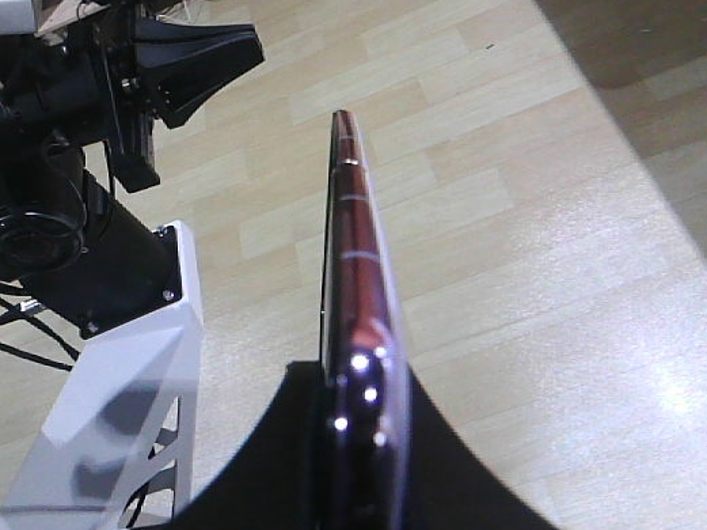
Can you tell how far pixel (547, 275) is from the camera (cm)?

128.8 centimeters

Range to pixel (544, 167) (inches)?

55.6 inches

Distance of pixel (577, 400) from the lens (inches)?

45.3 inches

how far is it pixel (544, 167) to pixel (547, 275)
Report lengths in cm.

25.8 centimeters

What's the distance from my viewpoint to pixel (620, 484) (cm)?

106.3 centimeters

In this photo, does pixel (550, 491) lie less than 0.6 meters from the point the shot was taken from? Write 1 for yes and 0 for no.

0

